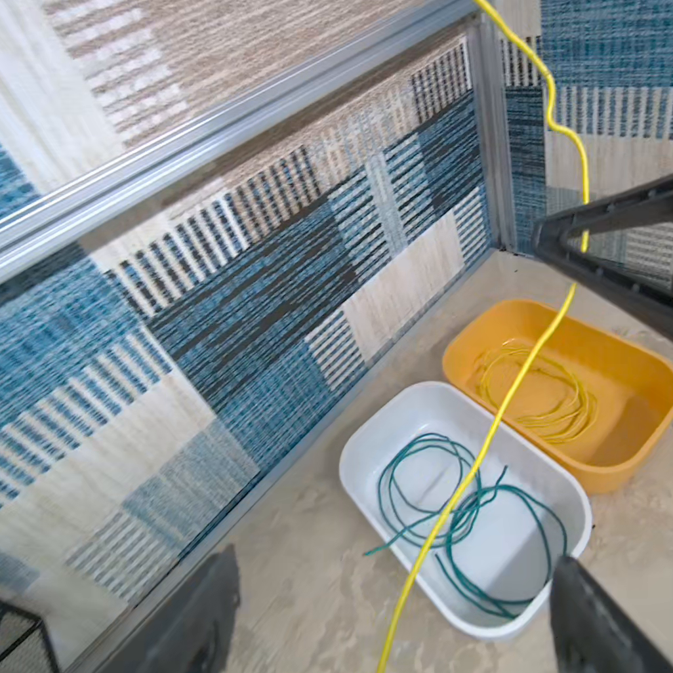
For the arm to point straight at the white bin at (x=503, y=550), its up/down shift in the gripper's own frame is 30 centimetres down.
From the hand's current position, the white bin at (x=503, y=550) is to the right.
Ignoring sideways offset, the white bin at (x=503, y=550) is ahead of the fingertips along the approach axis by 24 centimetres.
